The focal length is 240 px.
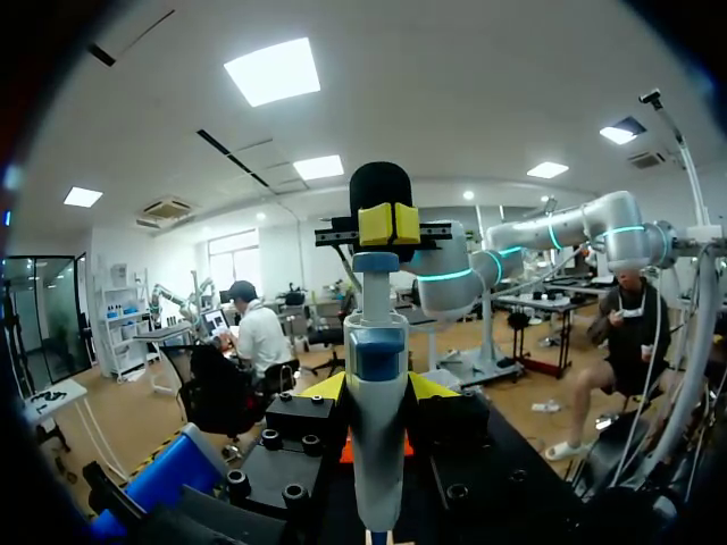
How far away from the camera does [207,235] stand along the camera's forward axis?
4.543 metres

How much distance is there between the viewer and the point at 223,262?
4.958 metres

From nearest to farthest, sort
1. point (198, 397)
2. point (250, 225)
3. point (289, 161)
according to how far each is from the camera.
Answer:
point (198, 397) < point (289, 161) < point (250, 225)

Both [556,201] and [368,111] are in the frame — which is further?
[556,201]

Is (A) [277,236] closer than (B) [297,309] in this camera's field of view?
No

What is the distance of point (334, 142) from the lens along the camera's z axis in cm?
232.2

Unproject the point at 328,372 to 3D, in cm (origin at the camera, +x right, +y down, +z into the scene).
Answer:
(-56.5, 109.1, 278.8)

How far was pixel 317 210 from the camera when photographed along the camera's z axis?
15.249 ft

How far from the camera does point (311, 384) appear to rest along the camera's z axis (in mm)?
2467

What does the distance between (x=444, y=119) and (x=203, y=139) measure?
94.09 inches

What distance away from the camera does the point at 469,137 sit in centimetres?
233.8

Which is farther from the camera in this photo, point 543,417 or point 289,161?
point 289,161

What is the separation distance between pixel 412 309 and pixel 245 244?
4.389 meters

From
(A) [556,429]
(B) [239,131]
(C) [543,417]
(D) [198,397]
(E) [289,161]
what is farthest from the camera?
(E) [289,161]

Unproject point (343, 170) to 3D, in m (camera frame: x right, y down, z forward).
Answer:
(-0.446, -1.614, 3.150)

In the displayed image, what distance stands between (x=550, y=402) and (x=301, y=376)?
2647 millimetres

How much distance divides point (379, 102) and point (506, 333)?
3.574 m

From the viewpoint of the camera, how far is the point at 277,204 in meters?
3.767

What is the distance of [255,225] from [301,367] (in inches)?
133.12

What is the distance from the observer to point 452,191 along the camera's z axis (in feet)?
13.719

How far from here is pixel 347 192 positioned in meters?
3.832

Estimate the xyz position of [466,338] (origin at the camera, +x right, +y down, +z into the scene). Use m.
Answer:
(1.399, 0.841, 3.455)

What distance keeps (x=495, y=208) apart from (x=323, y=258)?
177.75 inches
